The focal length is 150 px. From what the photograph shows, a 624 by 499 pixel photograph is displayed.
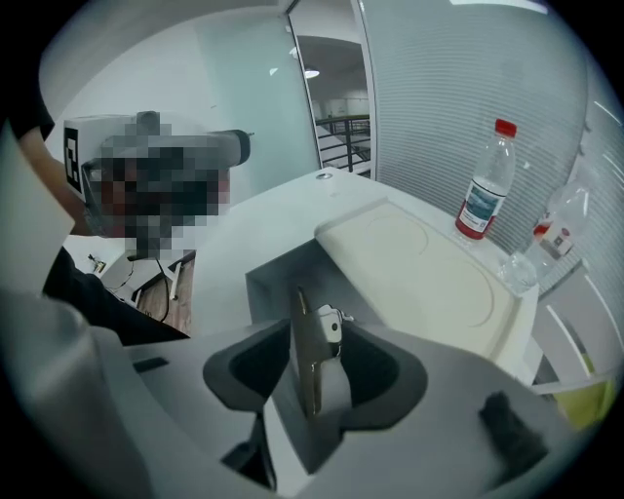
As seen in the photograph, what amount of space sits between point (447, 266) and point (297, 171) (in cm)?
180.6

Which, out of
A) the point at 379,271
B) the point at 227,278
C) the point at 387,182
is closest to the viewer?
the point at 379,271

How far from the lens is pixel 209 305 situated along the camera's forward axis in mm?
237

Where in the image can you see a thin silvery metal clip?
[312, 366]

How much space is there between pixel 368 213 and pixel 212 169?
199mm

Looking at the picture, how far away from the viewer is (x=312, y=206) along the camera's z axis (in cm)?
41.1

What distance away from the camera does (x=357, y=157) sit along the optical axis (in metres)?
2.372

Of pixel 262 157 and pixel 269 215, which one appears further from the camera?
pixel 262 157

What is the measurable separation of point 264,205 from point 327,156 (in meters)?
2.004

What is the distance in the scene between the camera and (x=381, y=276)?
0.484ft

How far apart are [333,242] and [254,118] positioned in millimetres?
1664

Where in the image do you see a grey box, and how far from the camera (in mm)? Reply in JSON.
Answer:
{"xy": [275, 280], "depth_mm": 240}

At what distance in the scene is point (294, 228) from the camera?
0.355 meters

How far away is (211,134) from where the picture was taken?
0.065 metres

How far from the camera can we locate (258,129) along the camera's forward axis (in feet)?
3.844

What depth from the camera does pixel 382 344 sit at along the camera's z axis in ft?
0.219

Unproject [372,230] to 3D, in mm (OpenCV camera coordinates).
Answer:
(78, -24, 189)

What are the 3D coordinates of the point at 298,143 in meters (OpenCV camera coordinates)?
(-0.180, -1.180, 1.445)

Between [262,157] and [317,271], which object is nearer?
[317,271]
